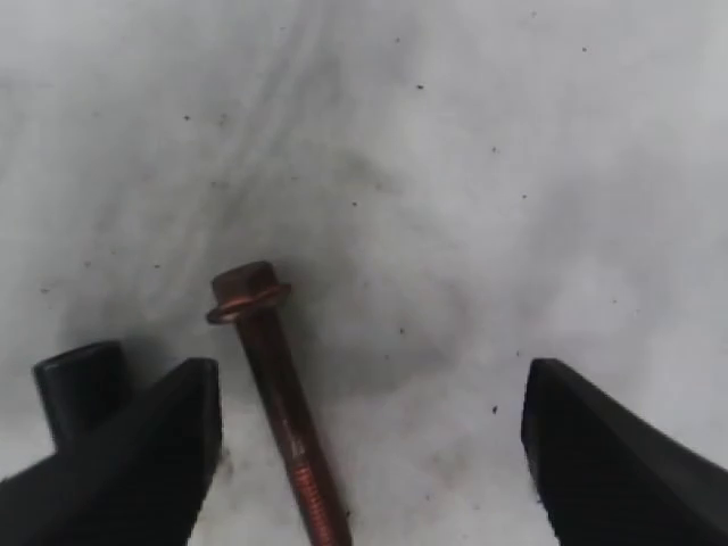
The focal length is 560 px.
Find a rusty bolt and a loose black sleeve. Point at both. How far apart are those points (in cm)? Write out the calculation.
Rusty bolt: at (274, 398), depth ≈ 13.3 cm
Loose black sleeve: at (79, 381), depth ≈ 12.0 cm
Difference across the image ≈ 4.0 cm
Depth difference = 13.3 - 12.0 = 1.3 cm
Distance = √(difference across the image² + depth difference²) = √(4.0² + 1.3²) = 4.2 cm
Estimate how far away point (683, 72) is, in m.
0.154
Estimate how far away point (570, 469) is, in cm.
9.8
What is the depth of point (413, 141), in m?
0.145
